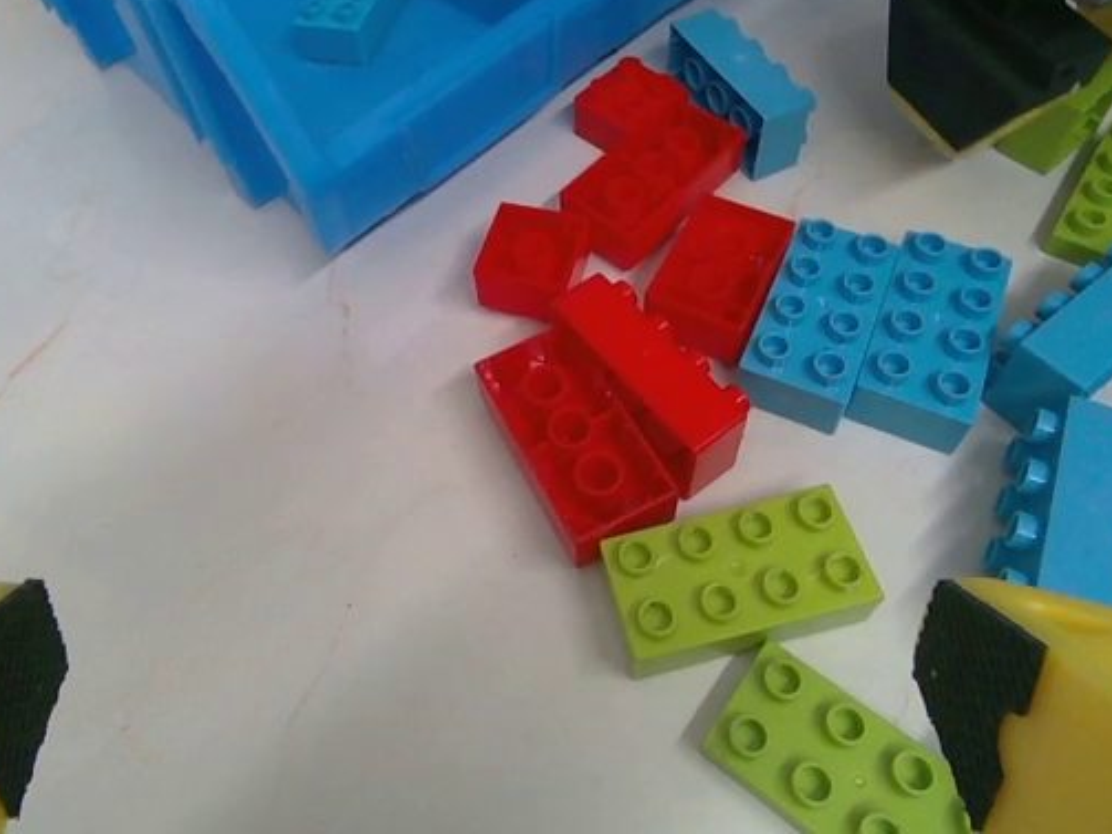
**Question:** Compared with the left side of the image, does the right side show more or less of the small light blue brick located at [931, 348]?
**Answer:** more

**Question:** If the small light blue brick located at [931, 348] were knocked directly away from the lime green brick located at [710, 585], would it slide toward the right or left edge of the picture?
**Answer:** right

